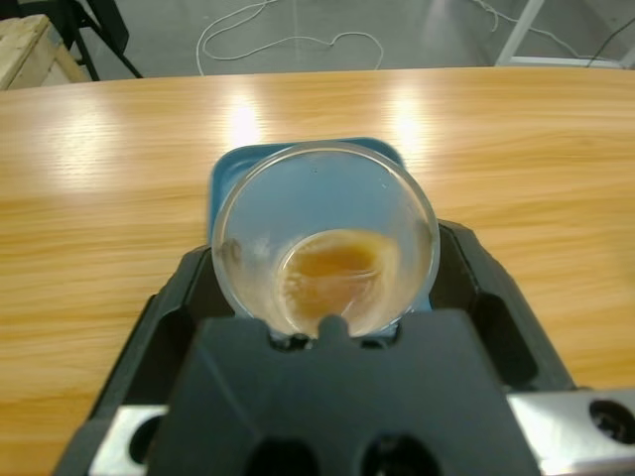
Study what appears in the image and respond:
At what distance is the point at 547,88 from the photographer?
1.080ft

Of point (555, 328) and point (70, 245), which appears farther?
point (70, 245)

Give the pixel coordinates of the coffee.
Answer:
(337, 262)

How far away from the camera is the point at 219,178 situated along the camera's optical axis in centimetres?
25.6

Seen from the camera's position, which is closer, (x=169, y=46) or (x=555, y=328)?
(x=555, y=328)

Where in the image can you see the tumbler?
(324,239)

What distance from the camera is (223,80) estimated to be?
320mm

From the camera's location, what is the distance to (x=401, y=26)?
1646 millimetres

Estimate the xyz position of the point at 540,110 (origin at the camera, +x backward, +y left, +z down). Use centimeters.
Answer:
(-31.4, -23.3, -15.8)

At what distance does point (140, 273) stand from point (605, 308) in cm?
35.6

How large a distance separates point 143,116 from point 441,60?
169.4 centimetres

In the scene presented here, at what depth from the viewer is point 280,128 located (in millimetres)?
293

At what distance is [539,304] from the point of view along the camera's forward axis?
220 millimetres

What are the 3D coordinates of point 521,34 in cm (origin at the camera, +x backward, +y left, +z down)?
(-131.6, -90.1, -101.9)

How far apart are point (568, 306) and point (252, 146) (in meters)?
0.288

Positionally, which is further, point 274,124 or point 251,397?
point 274,124

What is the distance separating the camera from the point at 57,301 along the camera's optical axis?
8.42 inches

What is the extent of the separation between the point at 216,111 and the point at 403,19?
1924 millimetres

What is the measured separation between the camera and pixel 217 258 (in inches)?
3.85
